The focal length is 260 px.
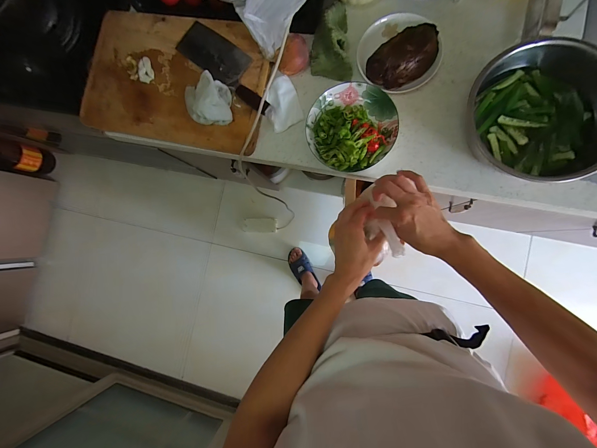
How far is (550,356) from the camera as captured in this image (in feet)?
1.002

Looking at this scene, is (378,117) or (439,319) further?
(378,117)

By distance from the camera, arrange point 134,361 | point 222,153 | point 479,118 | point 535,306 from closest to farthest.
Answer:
point 535,306
point 479,118
point 222,153
point 134,361

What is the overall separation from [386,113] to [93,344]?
1.964m

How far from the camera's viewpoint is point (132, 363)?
57.99 inches

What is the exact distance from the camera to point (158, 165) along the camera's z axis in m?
1.721

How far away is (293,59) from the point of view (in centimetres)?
58.4

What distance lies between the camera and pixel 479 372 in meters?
0.319

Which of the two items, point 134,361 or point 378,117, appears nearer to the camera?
point 378,117

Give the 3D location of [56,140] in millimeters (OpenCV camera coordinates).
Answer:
(-1324, -459, 1414)

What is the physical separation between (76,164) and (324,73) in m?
1.460

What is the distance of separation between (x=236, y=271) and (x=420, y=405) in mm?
1321

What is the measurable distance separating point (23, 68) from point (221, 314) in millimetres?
1284

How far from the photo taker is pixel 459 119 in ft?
1.865

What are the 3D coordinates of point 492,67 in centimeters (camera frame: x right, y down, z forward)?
(35.8, -28.9, 47.7)

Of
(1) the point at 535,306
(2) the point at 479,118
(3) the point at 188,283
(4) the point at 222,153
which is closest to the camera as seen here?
(1) the point at 535,306

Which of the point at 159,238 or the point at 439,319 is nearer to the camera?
the point at 439,319

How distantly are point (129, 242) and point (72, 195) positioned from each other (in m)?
0.387

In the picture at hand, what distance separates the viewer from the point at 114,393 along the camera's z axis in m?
1.205

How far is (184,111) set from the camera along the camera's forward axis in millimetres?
630

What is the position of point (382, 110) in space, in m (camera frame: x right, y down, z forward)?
(0.186, -0.252, 0.572)

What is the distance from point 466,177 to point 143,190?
1.674m

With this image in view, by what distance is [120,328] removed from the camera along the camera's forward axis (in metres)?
1.594
